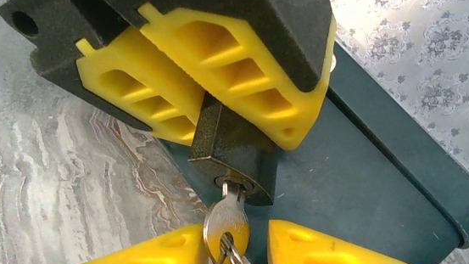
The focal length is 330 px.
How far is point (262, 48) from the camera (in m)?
0.062
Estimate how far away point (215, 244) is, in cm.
8.2
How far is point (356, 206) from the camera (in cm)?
11.3
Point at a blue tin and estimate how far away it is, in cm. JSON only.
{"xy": [371, 190], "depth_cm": 11.4}
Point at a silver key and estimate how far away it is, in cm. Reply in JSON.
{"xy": [226, 219], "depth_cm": 8.6}
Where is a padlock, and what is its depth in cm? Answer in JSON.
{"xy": [235, 164], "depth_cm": 8.3}
